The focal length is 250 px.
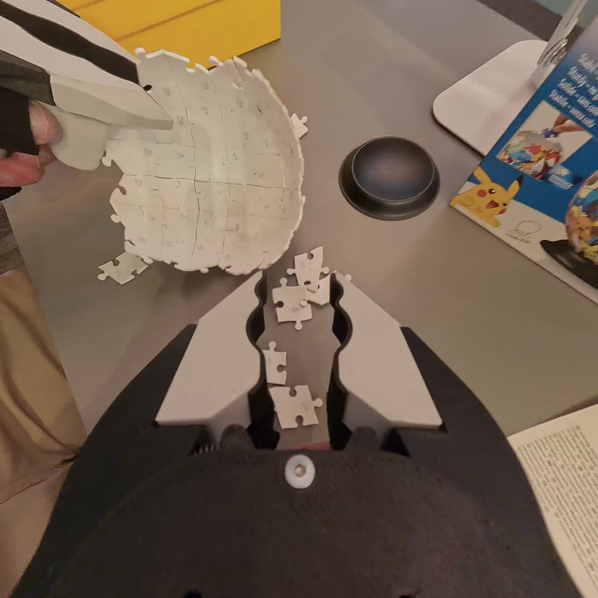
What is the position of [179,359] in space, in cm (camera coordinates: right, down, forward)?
(-3.7, 1.9, 7.9)

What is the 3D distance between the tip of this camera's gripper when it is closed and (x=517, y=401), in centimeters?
17.5

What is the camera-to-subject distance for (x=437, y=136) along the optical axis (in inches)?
9.72

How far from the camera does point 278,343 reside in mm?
195

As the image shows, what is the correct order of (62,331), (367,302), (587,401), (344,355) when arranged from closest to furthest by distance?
(344,355) → (367,302) → (587,401) → (62,331)

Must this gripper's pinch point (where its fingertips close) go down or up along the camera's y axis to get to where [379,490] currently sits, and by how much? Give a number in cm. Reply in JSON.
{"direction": "down", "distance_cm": 5.1}

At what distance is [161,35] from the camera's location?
0.246 meters

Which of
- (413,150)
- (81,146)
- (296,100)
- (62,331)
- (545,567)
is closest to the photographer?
(545,567)

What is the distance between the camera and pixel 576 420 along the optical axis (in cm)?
16.7

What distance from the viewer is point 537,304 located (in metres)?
0.193

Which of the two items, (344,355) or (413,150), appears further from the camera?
(413,150)

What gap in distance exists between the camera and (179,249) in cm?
18.2

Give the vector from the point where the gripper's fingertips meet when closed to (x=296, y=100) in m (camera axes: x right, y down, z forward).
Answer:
(-0.003, -0.200, 0.119)

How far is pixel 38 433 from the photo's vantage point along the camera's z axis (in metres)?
0.196

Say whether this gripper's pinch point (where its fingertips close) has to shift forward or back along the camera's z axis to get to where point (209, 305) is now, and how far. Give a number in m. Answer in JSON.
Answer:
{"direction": "forward", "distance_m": 0.054}

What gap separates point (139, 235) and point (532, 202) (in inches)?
10.80

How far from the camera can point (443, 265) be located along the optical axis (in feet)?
0.679

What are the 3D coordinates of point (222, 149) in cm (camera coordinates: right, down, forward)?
(-5.4, -10.5, 17.7)

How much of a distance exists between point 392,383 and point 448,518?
3.2 cm

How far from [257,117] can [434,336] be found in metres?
0.194

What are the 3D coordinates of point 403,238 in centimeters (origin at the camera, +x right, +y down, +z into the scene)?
(9.0, -5.2, 21.6)

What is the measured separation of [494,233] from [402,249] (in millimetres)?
76

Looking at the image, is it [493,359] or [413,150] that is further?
[413,150]

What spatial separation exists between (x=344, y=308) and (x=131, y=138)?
0.181 meters

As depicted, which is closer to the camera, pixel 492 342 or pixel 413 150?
pixel 492 342

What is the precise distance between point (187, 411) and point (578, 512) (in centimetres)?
24.0

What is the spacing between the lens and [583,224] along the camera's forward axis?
0.528ft
